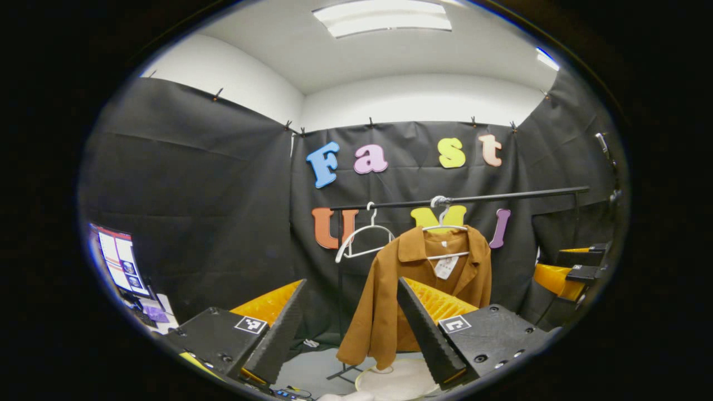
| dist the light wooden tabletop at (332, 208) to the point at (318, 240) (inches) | No light wooden tabletop visible. |
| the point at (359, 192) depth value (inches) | 42.2 |
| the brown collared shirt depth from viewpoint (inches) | 15.2 |
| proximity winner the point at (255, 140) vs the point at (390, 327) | point at (390, 327) |
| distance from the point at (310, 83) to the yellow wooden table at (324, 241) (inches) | Yellow wooden table not found. |
